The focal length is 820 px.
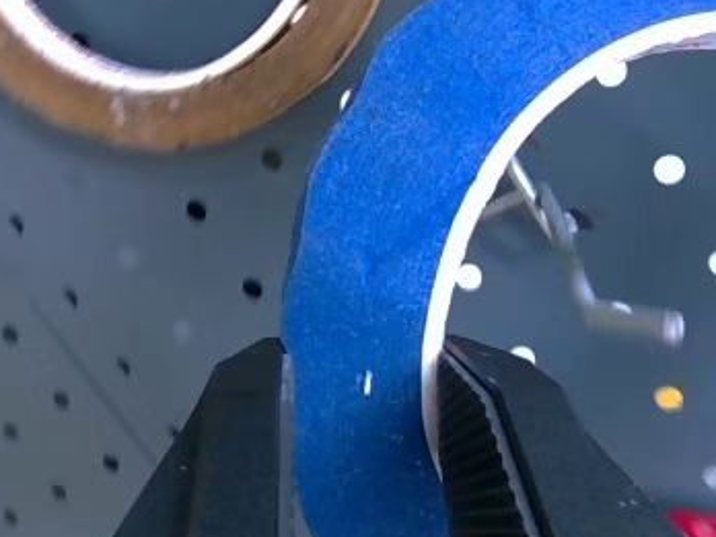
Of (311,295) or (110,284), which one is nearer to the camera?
(311,295)

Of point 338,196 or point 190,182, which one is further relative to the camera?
point 190,182

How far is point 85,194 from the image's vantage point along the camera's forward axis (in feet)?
0.647

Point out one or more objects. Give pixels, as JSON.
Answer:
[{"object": "bare metal hook", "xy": [568, 258]}]

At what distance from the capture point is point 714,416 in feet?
0.587

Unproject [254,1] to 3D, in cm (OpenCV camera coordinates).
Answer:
(-2.2, -5.6, 16.9)

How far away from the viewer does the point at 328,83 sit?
0.558 feet

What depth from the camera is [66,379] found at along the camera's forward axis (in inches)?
8.78

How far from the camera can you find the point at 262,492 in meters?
0.066

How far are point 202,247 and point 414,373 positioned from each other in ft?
0.343

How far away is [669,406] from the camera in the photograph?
0.590 ft

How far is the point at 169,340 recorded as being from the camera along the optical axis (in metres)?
0.208

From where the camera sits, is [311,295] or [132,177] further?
[132,177]

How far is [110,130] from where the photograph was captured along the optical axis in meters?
0.183

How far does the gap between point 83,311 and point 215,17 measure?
88 mm

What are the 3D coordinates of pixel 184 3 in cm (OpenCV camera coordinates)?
(-3.8, -5.7, 17.3)

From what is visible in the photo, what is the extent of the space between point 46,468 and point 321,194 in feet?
0.589

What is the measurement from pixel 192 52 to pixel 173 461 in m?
0.124
